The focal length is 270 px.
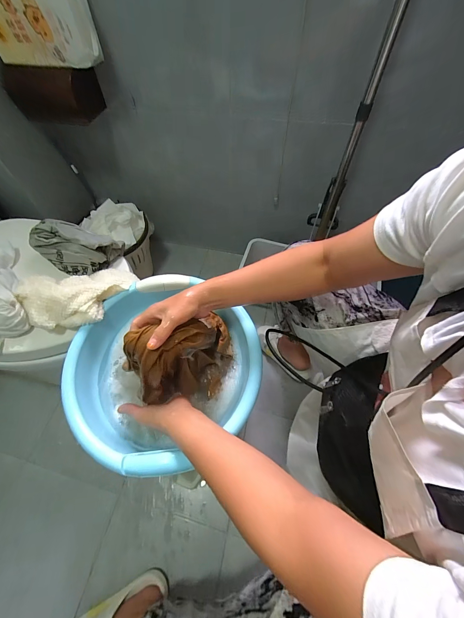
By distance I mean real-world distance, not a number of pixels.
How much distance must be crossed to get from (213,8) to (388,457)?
949 mm

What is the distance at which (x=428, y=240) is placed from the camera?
0.248 m

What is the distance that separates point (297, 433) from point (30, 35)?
1.074m

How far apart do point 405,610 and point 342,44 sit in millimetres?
1027

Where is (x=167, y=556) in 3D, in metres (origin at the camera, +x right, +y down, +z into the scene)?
(-0.165, 0.606, 0.717)

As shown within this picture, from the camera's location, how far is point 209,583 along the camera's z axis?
0.693 metres

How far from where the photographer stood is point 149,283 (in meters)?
0.549

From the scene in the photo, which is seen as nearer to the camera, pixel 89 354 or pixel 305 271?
pixel 305 271

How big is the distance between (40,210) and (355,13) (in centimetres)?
103.5

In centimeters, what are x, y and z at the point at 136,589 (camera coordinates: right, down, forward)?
(-21.6, 61.9, 64.9)

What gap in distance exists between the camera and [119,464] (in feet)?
1.340

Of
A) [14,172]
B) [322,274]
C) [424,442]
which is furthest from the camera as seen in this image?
[14,172]

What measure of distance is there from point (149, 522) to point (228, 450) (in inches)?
22.74

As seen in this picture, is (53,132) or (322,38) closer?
(322,38)

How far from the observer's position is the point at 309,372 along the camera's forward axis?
2.775 ft

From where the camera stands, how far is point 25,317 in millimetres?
492

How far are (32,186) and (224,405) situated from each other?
84.5cm

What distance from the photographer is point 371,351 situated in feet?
1.611

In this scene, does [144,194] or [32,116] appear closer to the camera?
[32,116]

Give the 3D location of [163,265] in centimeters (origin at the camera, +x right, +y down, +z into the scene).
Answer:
(-31.5, -20.7, 118.5)

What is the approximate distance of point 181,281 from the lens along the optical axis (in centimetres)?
55.7

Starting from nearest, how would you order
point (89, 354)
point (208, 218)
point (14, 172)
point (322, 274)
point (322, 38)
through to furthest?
point (322, 274), point (89, 354), point (322, 38), point (14, 172), point (208, 218)

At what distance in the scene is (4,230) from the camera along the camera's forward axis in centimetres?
65.1
